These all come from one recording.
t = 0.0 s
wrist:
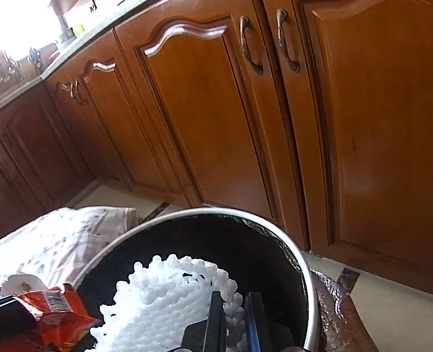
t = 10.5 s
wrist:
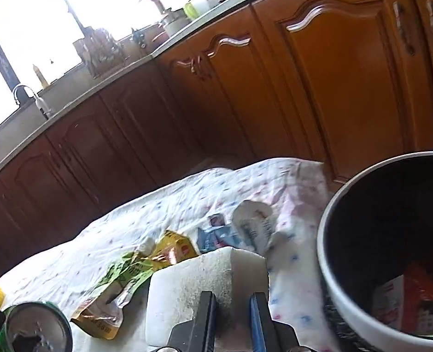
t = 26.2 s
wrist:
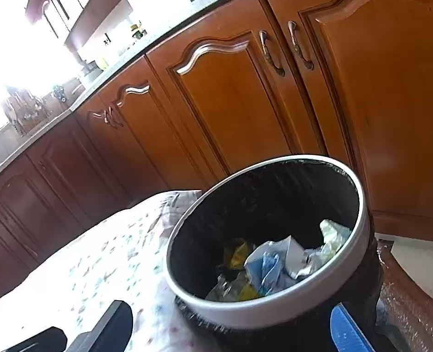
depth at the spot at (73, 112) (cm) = 150
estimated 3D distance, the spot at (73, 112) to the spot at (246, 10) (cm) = 130
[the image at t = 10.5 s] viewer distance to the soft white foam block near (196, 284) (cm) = 13
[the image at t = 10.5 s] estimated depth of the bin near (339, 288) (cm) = 16
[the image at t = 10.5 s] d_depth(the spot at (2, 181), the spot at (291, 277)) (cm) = 100
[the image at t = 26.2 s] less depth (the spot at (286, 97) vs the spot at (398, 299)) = spot at (398, 299)
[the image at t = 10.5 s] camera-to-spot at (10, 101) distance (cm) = 164
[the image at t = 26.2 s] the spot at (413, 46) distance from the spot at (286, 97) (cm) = 33
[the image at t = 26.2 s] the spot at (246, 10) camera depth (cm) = 55
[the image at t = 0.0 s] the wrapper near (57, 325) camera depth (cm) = 14
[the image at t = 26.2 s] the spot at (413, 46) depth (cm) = 38
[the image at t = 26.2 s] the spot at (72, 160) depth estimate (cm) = 152
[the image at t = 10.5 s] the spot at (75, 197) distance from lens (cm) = 143
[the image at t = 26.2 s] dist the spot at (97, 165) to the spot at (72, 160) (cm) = 17
